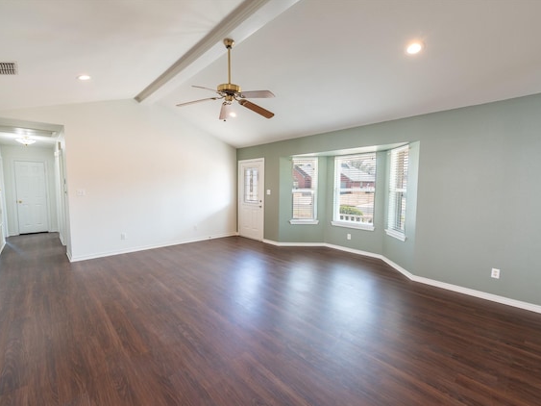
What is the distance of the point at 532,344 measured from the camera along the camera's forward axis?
2.45 metres

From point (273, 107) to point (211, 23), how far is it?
6.06 ft

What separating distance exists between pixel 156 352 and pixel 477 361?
8.70 feet

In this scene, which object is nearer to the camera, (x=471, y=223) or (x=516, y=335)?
(x=516, y=335)

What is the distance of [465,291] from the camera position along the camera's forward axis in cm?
353

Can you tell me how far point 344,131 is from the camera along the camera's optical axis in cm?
483

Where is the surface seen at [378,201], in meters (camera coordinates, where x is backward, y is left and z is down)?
(-5.11, -2.06, -0.03)

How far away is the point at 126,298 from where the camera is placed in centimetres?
315

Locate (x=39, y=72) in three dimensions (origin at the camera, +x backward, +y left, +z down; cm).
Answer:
(-271, 251, -142)

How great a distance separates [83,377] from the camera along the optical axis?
6.11ft

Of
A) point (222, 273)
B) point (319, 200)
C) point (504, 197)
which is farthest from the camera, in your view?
point (319, 200)

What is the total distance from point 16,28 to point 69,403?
2.70 meters

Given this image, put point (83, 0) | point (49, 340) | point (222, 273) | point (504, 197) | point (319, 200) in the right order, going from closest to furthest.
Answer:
point (83, 0), point (49, 340), point (504, 197), point (222, 273), point (319, 200)

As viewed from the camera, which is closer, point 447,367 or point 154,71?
point 447,367

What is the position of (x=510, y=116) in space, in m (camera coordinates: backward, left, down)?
(-3.17, -2.79, -1.00)

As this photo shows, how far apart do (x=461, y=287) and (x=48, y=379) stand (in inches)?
178

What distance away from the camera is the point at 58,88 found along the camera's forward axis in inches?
131

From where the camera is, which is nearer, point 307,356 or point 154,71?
point 307,356

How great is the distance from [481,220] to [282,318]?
2778 mm

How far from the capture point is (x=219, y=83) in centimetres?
376

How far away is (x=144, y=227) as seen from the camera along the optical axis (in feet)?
17.5

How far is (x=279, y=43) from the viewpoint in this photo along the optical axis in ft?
9.12

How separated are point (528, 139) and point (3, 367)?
18.1 ft
